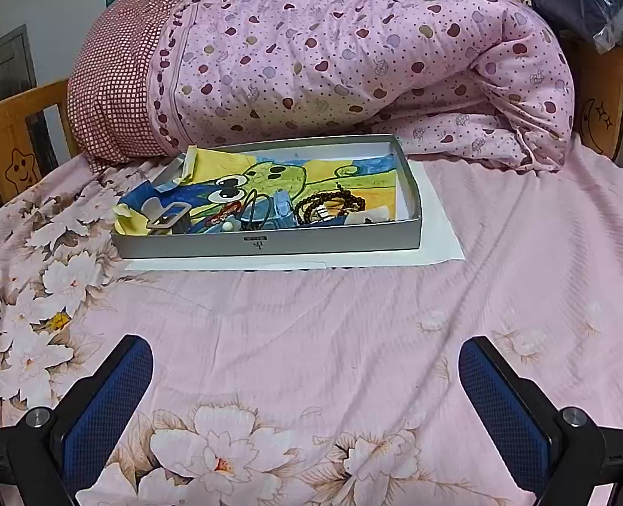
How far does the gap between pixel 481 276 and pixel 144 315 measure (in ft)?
0.995

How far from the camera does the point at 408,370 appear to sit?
0.239 metres

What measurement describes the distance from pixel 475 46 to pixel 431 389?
444 millimetres

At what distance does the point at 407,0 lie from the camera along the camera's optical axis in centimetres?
45.7

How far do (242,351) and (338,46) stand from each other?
0.420 meters

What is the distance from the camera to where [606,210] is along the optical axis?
0.319m

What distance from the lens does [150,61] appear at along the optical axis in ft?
1.793

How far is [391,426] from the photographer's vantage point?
204mm

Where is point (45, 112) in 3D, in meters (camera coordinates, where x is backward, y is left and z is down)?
(-1.237, 1.189, -0.613)

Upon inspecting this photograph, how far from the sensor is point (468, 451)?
0.177 m

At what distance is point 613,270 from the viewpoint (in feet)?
0.839

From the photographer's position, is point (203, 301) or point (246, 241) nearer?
point (203, 301)

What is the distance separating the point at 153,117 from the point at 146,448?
0.536 meters

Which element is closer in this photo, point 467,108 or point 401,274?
point 401,274

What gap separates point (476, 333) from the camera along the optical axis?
0.248 metres

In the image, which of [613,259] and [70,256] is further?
[70,256]

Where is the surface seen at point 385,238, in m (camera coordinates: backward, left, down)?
(-0.351, -0.072, -0.014)

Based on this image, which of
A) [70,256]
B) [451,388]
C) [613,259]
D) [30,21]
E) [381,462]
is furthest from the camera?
[30,21]

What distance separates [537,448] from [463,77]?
0.570m

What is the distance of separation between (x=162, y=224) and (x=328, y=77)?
298 millimetres

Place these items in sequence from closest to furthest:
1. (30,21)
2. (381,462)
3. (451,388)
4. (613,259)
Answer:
(381,462), (451,388), (613,259), (30,21)

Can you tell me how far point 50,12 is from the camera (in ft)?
3.226

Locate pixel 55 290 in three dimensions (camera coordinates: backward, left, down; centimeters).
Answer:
(-35.1, 29.6, 4.7)
